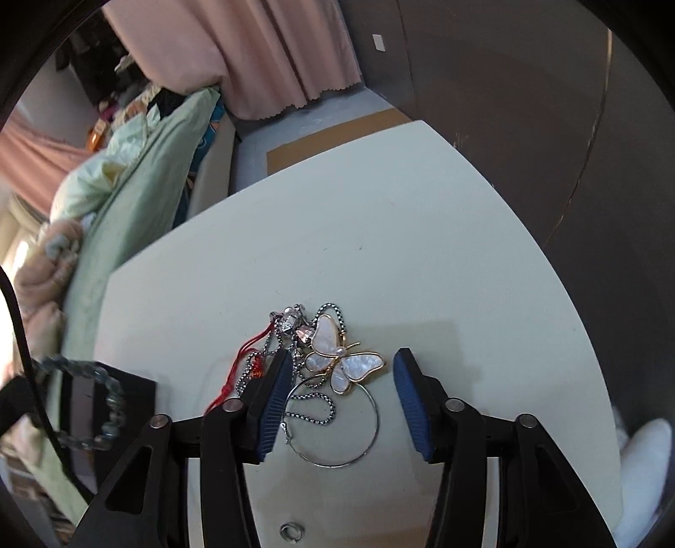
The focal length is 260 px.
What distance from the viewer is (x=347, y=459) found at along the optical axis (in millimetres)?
109

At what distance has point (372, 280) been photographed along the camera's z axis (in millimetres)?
149

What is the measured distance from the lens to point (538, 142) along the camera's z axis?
1.187 feet

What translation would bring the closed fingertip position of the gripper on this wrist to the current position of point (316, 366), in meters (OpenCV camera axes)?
(-0.014, 0.004, 0.005)

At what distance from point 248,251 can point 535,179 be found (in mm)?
616

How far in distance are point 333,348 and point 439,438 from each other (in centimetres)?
7.8

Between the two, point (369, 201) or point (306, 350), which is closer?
point (306, 350)

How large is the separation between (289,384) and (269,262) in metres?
0.095

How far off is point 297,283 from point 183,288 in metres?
0.114

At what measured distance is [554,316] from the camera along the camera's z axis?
10.4 cm

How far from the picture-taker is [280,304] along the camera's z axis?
160 millimetres

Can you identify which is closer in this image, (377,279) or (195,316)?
(377,279)

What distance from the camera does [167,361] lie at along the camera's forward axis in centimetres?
16.7

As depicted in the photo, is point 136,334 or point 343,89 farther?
point 343,89

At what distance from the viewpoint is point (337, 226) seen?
6.86 inches

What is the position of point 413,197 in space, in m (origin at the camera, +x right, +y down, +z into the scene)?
(0.050, -0.064, 0.166)

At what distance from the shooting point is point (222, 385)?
14.6 centimetres

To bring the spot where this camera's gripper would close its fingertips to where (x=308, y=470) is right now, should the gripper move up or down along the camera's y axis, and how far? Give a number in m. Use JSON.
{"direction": "down", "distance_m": 0.056}

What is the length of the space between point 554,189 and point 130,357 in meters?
0.743

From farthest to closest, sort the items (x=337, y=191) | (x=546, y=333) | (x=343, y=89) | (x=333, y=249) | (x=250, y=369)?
(x=343, y=89) → (x=337, y=191) → (x=333, y=249) → (x=250, y=369) → (x=546, y=333)

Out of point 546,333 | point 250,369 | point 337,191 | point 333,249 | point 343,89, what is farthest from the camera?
point 343,89

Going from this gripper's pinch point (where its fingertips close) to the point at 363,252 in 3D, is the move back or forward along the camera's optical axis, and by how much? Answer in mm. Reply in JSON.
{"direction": "forward", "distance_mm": 29}

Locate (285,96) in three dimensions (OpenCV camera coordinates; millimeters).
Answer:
(-314, -1109, 1163)

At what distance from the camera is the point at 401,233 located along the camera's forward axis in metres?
0.156

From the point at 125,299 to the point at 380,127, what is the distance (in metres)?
1.134

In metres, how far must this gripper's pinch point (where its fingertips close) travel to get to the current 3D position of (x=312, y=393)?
0.024

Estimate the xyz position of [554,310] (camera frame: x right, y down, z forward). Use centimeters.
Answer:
(11.5, 1.1, 10.5)
